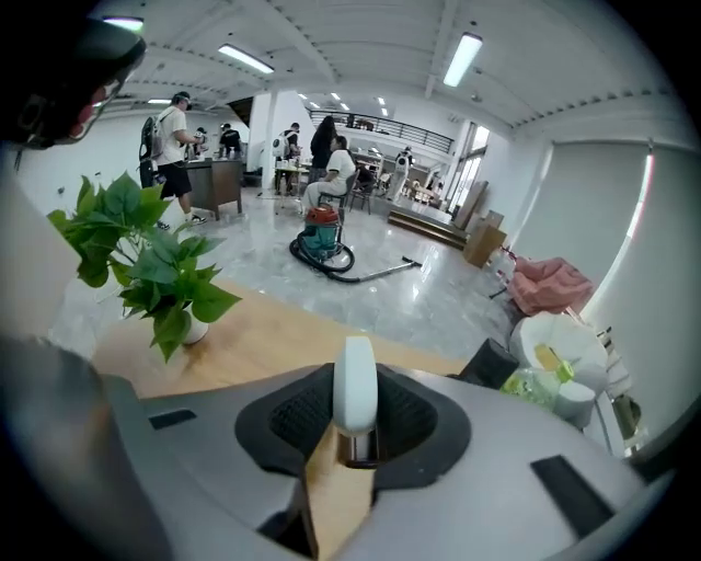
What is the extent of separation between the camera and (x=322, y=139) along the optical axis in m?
1.956

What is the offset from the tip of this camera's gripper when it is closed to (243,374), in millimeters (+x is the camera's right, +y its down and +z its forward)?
(-184, 109, 128)

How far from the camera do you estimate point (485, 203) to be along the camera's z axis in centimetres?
285.5

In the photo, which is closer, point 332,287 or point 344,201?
point 332,287

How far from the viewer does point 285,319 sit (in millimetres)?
353

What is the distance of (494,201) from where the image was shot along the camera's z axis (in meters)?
2.552

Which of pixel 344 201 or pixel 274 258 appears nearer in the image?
pixel 274 258

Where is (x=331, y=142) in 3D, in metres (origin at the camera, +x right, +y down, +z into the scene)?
(-0.299, -1.921, 1.879)

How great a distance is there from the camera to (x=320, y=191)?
206.0 centimetres

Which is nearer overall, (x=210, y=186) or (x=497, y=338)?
(x=497, y=338)

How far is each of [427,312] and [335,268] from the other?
2.632 ft

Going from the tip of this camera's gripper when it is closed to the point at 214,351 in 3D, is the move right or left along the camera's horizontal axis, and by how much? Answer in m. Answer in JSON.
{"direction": "left", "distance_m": 0.258}

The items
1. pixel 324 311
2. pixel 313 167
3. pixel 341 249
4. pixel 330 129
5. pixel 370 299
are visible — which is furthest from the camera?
pixel 313 167

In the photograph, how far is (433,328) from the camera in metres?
1.076

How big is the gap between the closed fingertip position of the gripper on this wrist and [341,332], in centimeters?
26.2

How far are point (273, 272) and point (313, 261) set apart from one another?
1.068 feet

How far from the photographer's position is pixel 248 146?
326.3 centimetres

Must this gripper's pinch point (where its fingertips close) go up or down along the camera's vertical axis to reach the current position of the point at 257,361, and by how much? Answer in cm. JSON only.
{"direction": "down", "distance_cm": 9.3}

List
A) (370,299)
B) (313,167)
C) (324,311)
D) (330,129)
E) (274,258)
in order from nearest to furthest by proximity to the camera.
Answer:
(324,311)
(370,299)
(274,258)
(330,129)
(313,167)

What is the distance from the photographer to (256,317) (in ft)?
1.100

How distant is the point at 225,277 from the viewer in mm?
1014

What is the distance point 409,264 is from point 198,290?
5.760 ft

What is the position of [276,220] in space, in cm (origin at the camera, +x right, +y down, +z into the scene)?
(-102.8, -82.0, 203.1)

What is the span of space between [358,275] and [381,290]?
0.242 meters

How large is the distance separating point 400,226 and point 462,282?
173.8 centimetres

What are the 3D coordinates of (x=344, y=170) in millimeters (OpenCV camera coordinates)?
(-109, -1431, 1885)

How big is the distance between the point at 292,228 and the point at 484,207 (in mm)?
3892
